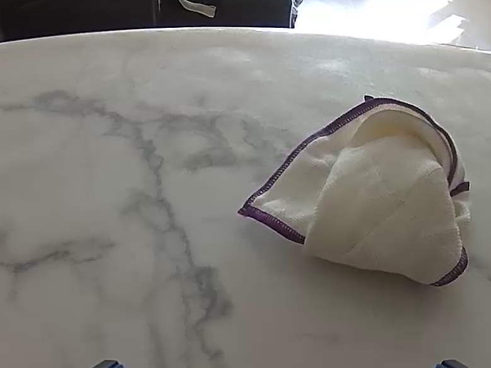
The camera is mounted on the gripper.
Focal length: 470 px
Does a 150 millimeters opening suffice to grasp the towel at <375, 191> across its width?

yes

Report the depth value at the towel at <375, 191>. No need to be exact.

Its depth is about 23 centimeters.

